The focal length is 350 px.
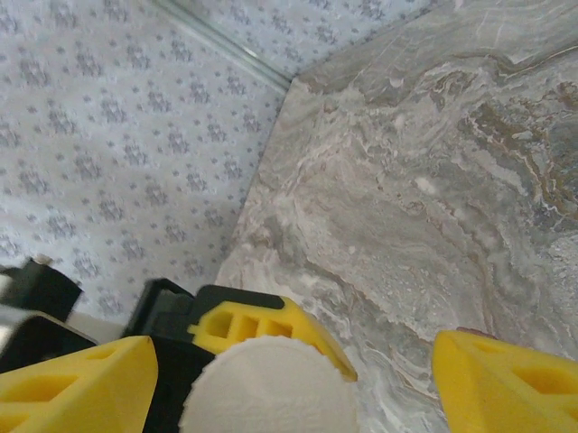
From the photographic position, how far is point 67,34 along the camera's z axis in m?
0.608

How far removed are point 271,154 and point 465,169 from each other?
0.441m

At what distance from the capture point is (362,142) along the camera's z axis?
19.16 inches

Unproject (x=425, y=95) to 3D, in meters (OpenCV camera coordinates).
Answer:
(0.162, -0.146, 0.420)

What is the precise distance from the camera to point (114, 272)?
67.6 centimetres

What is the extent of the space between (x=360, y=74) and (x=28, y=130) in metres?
0.561

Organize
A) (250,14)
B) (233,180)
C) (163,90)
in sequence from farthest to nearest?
(233,180) > (163,90) > (250,14)

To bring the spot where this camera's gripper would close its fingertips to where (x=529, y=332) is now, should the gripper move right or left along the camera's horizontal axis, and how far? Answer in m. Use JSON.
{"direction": "right", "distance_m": 0.169}

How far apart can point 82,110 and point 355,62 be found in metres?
0.488

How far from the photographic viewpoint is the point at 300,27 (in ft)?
2.090

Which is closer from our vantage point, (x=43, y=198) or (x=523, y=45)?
(x=523, y=45)

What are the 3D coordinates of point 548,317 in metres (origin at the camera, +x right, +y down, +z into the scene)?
(0.179, 0.070, 0.242)

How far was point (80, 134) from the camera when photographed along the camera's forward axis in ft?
2.070

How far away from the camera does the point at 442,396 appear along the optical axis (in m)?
0.090

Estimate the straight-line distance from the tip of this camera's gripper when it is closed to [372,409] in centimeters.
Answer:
28.3

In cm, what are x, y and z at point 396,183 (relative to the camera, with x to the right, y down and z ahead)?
(12.3, -3.8, 40.5)

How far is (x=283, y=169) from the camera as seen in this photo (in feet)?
2.142

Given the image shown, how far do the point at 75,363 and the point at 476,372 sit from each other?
0.279ft

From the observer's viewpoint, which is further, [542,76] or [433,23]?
[433,23]

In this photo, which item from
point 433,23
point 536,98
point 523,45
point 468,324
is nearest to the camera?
point 468,324

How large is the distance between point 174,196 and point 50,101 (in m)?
0.267

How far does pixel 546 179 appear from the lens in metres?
0.276

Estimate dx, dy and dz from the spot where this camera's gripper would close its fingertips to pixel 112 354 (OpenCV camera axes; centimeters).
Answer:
(-4.1, -0.5, -1.5)

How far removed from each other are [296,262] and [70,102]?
493mm

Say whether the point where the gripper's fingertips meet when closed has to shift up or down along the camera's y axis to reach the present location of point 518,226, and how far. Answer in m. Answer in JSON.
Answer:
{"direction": "up", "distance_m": 0.027}

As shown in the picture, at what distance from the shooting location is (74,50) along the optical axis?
0.615m

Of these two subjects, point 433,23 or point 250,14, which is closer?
point 433,23
